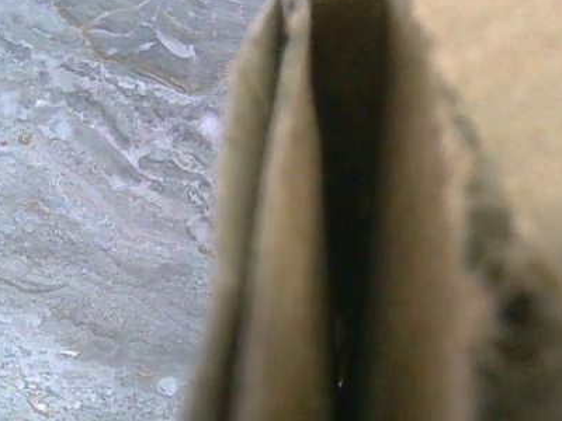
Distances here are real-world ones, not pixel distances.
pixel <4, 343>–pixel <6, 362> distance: 0.01 m
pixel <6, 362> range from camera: 0.29 m
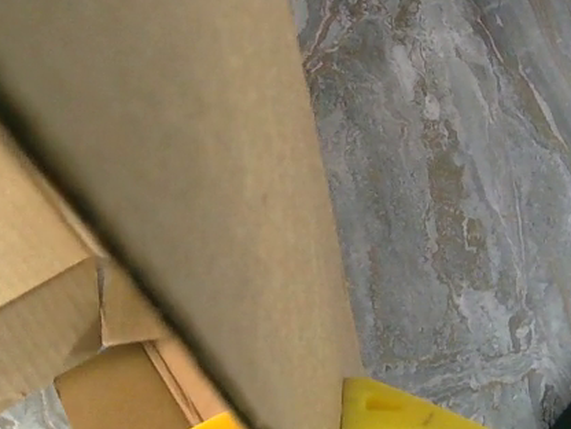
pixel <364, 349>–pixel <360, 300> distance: 0.03 m
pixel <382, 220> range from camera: 0.34 m
